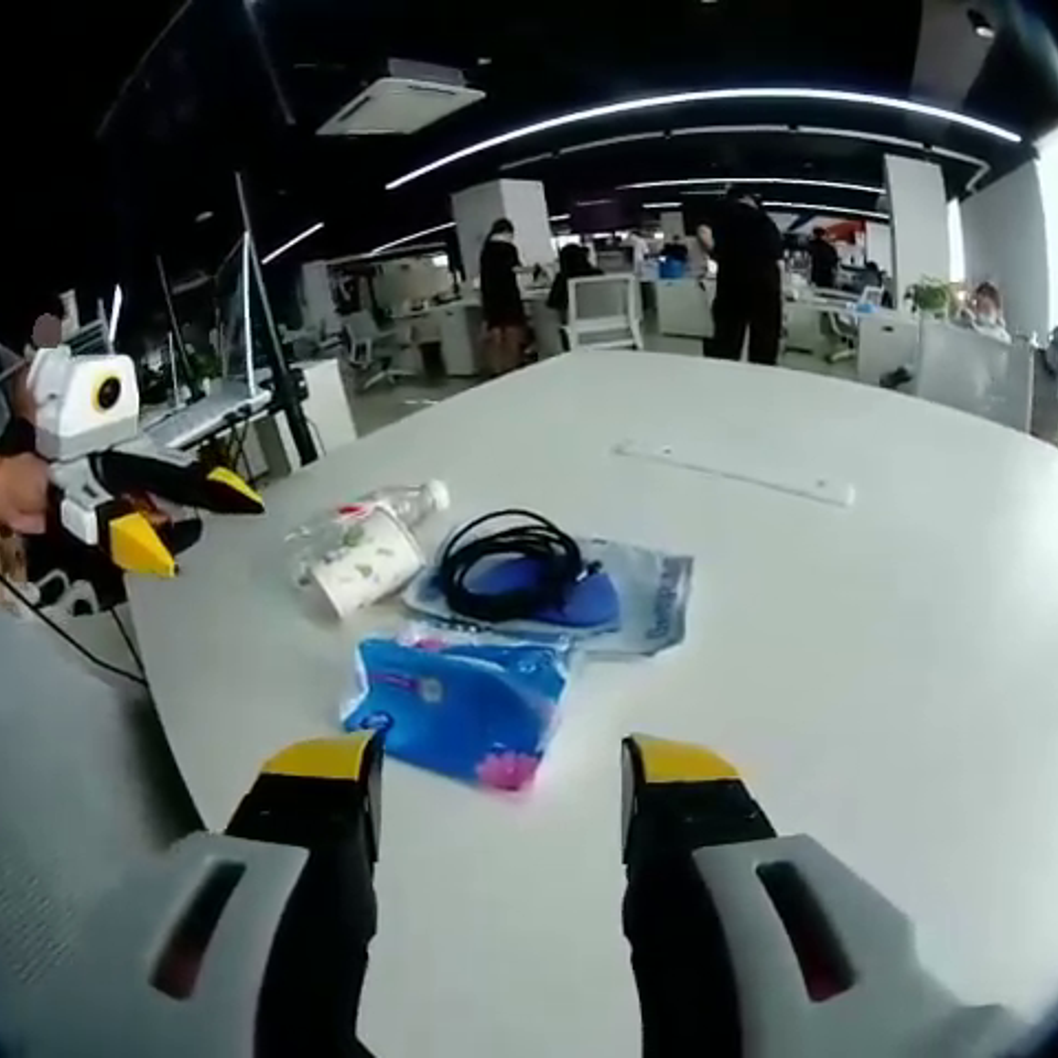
Q: The paper cup narrower than 40 mm?
(a) Yes (b) No
A: b
Q: camera frame: the location of the paper cup at (378, 560) relative to the blue packet at (461, 704), as left/right, up/down, forward/back distances?
(a) left: 73 mm, up: 79 mm, forward: 98 mm (b) right: 73 mm, up: 79 mm, forward: 98 mm (c) right: 73 mm, down: 79 mm, forward: 98 mm (d) left: 73 mm, down: 79 mm, forward: 98 mm
A: a
